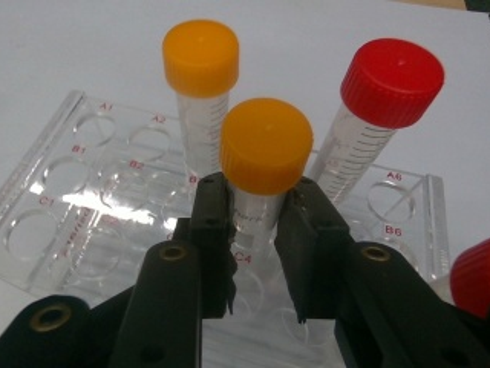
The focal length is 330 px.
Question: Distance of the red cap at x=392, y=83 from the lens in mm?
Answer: 73

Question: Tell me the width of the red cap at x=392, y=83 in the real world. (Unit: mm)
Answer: 19

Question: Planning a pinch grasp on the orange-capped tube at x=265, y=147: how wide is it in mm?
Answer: 15

